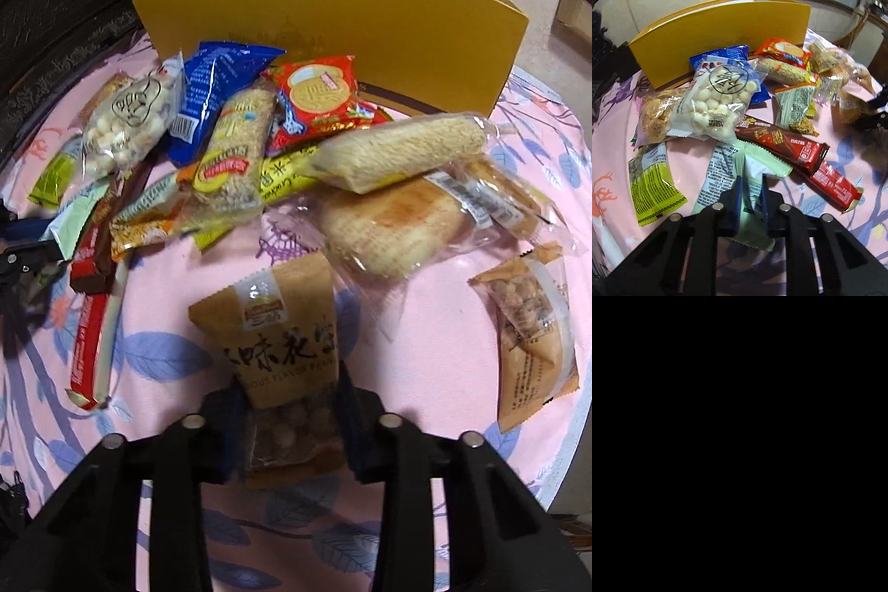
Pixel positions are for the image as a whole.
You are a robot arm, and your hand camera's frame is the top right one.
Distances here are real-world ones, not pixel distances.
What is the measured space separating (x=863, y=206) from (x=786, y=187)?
108 millimetres

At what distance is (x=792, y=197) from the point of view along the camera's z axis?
5.13 inches

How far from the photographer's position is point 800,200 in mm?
128

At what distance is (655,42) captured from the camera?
0.128m

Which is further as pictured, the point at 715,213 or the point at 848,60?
the point at 848,60

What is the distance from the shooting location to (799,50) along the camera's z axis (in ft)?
0.532

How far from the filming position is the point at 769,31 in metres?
0.180

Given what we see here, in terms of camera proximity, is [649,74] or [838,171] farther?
[649,74]

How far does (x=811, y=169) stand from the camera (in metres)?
0.113

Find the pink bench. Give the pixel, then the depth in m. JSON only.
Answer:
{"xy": [864, 159], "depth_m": 0.131}

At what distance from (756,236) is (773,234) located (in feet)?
0.154

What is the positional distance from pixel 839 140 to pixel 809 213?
4.00 inches

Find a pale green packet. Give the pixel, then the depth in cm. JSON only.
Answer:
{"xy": [753, 180], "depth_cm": 11.5}

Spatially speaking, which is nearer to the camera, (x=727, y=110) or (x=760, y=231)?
(x=760, y=231)

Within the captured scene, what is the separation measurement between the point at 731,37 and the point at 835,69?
174mm

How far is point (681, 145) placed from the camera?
168 mm

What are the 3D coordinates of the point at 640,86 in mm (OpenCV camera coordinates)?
(-237, -140, 244)

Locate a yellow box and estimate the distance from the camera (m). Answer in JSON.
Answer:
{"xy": [714, 38], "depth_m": 0.166}

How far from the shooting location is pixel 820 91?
0.453ft

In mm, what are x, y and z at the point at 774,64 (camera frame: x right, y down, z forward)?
(44, -111, 158)
